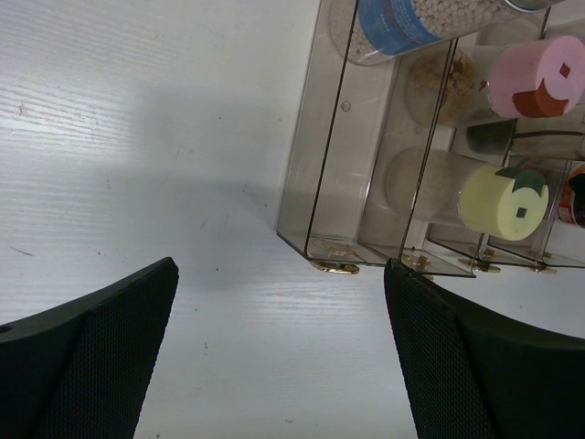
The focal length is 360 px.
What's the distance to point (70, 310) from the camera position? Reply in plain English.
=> Approximately 9.2 cm.
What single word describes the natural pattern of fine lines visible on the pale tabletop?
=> Woodgrain
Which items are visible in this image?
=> A clear rack, a container with a blue label, a pink-capped container, a yellow-capped container, part of a red item, a pale tabletop and two black gripper fingers are visible.
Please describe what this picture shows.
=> Two dark gripper fingers are positioned above a pale wooden surface, beside a transparent rack holding several containers lying on their sides.
